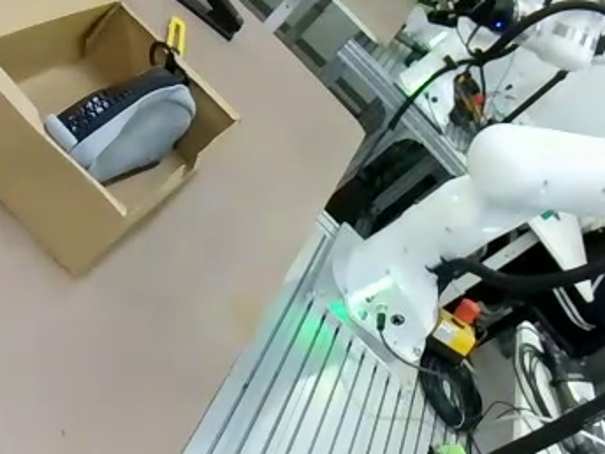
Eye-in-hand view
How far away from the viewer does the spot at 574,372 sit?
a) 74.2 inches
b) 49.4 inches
b) 49.4 inches

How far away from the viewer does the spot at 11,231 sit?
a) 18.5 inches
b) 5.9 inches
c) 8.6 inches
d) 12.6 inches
a) 18.5 inches

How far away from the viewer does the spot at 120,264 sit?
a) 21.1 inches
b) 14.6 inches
a) 21.1 inches

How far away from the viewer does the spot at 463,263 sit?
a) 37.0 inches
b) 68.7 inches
a) 37.0 inches

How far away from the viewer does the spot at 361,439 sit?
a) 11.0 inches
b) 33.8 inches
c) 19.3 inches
b) 33.8 inches

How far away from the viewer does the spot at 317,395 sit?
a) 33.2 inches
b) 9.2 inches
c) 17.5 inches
a) 33.2 inches

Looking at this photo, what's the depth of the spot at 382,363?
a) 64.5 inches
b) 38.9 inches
b) 38.9 inches

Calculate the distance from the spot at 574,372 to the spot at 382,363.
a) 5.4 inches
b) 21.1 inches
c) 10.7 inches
b) 21.1 inches

